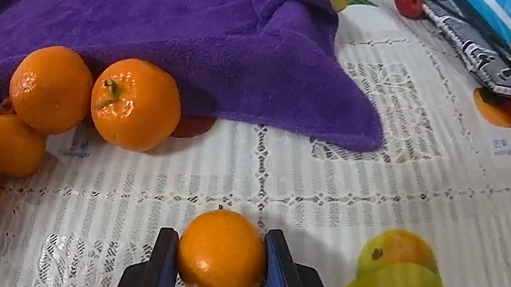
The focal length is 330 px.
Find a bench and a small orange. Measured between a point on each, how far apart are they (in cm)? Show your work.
Bench: pixel (402, 176), depth ≈ 14.3 cm
Small orange: pixel (220, 256), depth ≈ 10.1 cm
Gap across the image ≈ 9.1 cm
Depth gap = 14.3 - 10.1 = 4.2 cm
Straight-line distance = sqrt(gap across the image^2 + depth gap^2) = sqrt(9.1^2 + 4.2^2) = 10.0 cm
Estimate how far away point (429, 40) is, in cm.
20.4
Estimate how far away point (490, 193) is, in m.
0.130
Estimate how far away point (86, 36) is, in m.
0.225
